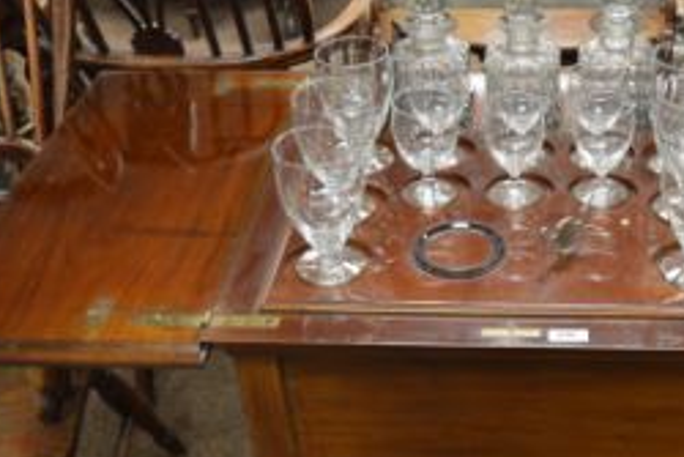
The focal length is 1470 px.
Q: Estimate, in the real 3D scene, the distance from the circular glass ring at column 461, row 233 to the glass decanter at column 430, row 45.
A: approximately 0.27 m
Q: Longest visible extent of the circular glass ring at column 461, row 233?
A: approximately 0.09 m
